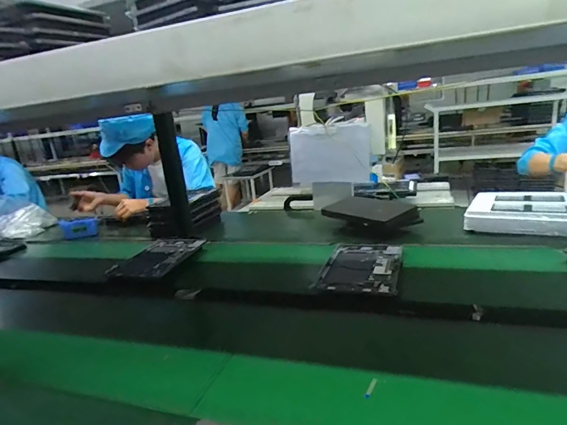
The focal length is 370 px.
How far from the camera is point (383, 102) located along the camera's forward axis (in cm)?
144.8

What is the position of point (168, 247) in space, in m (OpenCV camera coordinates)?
(-0.340, 0.104, 1.109)

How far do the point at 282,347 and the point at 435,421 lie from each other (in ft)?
1.07

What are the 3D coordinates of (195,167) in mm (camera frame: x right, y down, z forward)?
(-378, -191, 1604)

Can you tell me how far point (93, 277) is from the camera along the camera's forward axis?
968mm

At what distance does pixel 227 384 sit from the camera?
556 millimetres

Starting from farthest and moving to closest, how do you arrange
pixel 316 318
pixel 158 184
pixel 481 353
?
pixel 158 184, pixel 316 318, pixel 481 353

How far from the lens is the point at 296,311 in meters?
0.76

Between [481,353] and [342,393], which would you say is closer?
[342,393]

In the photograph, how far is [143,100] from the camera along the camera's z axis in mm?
1088

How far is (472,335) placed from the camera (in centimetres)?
64.0

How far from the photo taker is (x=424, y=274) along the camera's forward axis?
2.618 feet

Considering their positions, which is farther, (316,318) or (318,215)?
(318,215)

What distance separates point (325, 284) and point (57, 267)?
2.740 ft

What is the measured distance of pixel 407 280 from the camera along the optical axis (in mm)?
766

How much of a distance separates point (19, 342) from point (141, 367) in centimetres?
29.2

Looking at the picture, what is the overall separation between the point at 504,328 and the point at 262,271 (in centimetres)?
56.6

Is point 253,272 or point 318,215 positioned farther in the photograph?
point 318,215

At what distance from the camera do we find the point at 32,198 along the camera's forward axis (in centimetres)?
189.9

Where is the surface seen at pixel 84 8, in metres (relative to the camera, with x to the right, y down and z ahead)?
(-0.518, -0.533, 0.976)

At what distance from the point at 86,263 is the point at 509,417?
42.42 inches

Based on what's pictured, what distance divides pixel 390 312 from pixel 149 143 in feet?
4.14

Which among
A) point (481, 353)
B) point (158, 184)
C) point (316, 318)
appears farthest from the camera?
point (158, 184)
